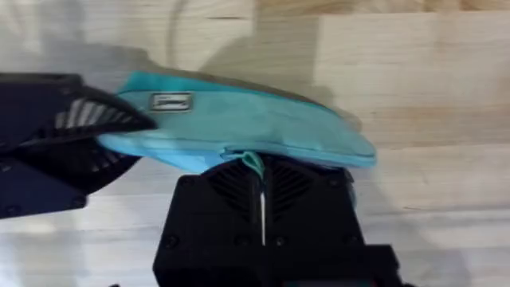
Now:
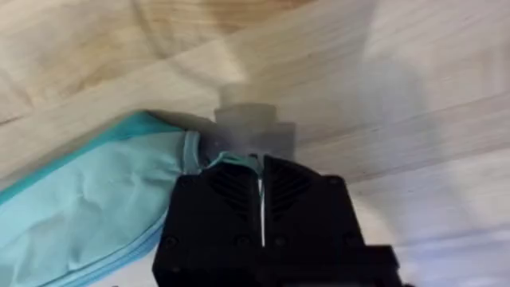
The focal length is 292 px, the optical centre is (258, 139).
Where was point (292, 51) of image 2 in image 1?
[452, 38]
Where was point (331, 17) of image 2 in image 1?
[481, 26]
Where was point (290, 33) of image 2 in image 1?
[457, 27]
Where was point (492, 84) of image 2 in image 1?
out of view
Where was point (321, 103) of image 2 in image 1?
[452, 78]
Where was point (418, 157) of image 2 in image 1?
[487, 136]
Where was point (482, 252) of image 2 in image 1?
[494, 228]
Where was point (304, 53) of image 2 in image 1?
[458, 41]
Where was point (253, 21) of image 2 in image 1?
[442, 11]
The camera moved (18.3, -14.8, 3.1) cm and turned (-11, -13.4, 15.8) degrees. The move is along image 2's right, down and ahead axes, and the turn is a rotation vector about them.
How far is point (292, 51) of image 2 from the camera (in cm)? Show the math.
In image 1: (452, 38)
Lens distortion: small
With the camera's turn undone = (452, 38) rotated by (11, 13.4, -15.8) degrees = (546, -143)
Shift in x = 546 - 292 = 254 px
Pixels from centre = 546 - 258 = 288 px
Depth = (focal length · move right - pixels from centre · move ahead) / shift = (292 · 18.3 - 288 · 3.1) / 254 = (5343.6 - 892.8) / 254 = 4450.8 / 254 = 17.5 cm
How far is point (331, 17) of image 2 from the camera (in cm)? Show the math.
In image 1: (481, 26)
Lens distortion: small
With the camera's turn undone = (481, 26) rotated by (11, 13.4, -15.8) degrees = (593, -182)
Shift in x = 593 - 331 = 262 px
Pixels from centre = 593 - 258 = 335 px
Depth = (focal length · move right - pixels from centre · move ahead) / shift = (292 · 18.3 - 335 · 3.1) / 262 = (5343.6 - 1038.5) / 262 = 4305.1 / 262 = 16.4 cm
